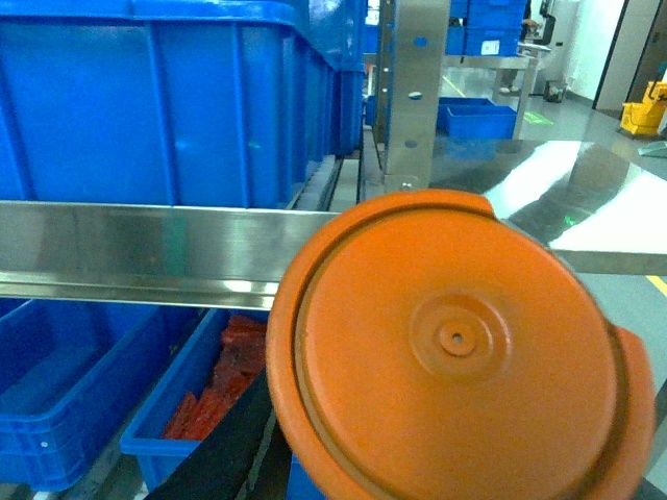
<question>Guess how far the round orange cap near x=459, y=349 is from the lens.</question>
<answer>Roughly 0.065 m</answer>
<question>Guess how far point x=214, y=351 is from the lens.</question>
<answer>Roughly 0.959 m</answer>
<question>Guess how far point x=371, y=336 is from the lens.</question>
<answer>Roughly 0.065 m</answer>
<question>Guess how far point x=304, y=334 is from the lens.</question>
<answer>Roughly 0.065 m</answer>
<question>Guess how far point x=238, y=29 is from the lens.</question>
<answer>Roughly 0.304 m</answer>
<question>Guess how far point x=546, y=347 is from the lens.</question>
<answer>Roughly 0.065 m</answer>
